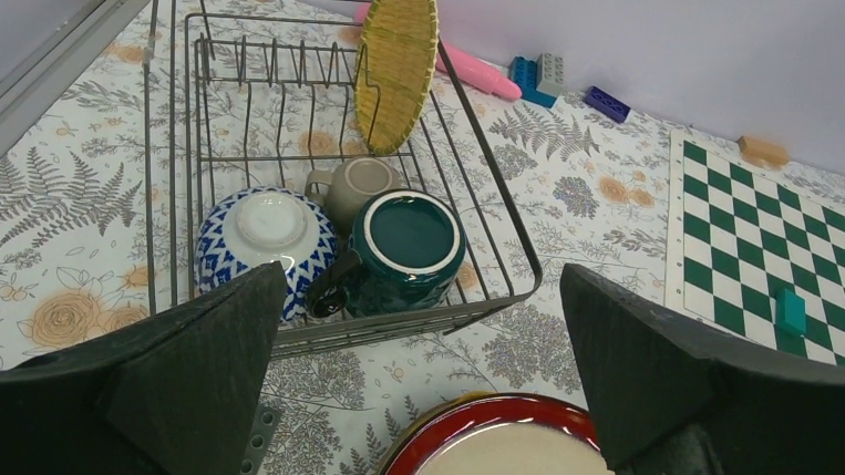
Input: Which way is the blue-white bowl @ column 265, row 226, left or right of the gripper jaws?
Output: Left.
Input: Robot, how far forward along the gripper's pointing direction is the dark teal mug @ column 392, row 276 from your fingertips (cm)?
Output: 8.9 cm.
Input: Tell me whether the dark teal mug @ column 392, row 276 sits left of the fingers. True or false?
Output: True.
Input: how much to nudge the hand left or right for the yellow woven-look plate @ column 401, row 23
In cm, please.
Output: 2.2 cm left.
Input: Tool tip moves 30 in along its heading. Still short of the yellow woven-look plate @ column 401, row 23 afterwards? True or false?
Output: False.
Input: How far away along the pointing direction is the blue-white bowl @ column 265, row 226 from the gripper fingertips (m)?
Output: 0.131 m.
